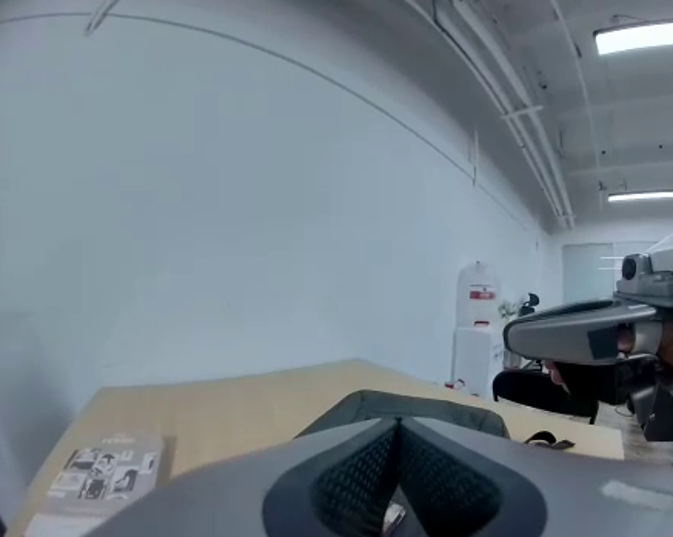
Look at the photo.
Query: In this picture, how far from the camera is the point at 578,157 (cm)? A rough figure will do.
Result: About 228 centimetres from the camera.
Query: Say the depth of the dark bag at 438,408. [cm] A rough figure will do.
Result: Roughly 35 centimetres.
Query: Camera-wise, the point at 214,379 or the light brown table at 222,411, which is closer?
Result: It looks like the light brown table at 222,411 is nearer.
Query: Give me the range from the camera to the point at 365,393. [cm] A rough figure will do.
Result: Close to 39 centimetres.
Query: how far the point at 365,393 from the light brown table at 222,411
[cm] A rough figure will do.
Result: Somewhere around 36 centimetres.
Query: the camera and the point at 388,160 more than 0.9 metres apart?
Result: yep
